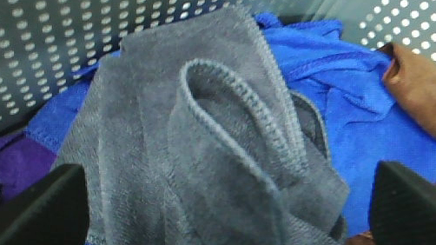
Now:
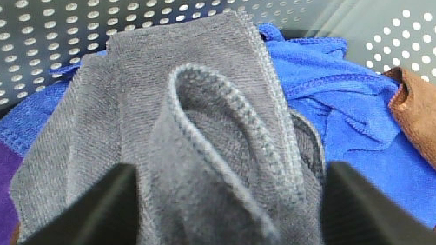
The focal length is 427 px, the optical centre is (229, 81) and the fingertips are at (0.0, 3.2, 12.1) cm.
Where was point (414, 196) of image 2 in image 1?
[413, 160]
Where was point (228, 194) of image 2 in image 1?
[238, 164]
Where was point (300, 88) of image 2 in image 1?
[299, 70]
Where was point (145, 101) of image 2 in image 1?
[160, 93]
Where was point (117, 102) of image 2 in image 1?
[136, 97]
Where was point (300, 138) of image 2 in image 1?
[301, 115]
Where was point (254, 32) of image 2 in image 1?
[252, 24]
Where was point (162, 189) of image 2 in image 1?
[183, 167]
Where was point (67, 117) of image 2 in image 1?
[92, 113]
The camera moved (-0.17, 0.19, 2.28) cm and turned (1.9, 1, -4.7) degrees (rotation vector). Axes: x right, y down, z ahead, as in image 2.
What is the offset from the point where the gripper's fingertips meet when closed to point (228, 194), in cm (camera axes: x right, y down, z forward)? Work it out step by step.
In image 1: (238, 164)
Lens distortion: small
Without the rotation = (238, 164) rotated by (-1.9, -1, 4.7) degrees = (223, 179)
Shift in y = 179 − 194 = -15 px
Pixels from centre = 179 − 81 = 98 px
Depth = (focal length × move down − pixels from centre × move ahead) ÷ shift = (427 × 0.19 − 98 × 2.28) ÷ (-15) = (81.13 − 223.44) ÷ (-15) = -142.31 ÷ (-15) = 9.5 cm
Right of the camera = (x − centre x) × depth ÷ focal length = (228 − 229) × 9.5 ÷ 427 = 0.0 cm
Down from the camera = (y − centre y) × depth ÷ focal length = (194 − 81) × 9.5 ÷ 427 = 2.5 cm
Offset = (right, down, depth) − fingertips = (0.0, 2.5, 9.5) − (0.0, 3.2, 12.1) = (0.0, -0.7, -2.6) cm
Between the fingers? maybe
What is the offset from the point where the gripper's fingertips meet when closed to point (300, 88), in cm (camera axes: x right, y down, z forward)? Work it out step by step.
In image 1: (299, 70)
Lens distortion: small
Without the rotation = (299, 70) rotated by (-1.9, -1, 4.7) degrees = (291, 90)
Shift in x = 291 − 300 = -9 px, too small to triangulate
Depth by eye ≈ 26.8 cm
Right of the camera = (x − centre x) × depth ÷ focal length = (300 − 229) × 26.8 ÷ 427 = 4.5 cm
Down from the camera = (y − centre y) × depth ÷ focal length = (88 − 81) × 26.8 ÷ 427 = 0.4 cm
Offset = (right, down, depth) − fingertips = (4.5, 0.4, 26.8) − (0.0, 3.2, 12.1) = (4.5, -2.8, 14.7) cm
Between the fingers? no
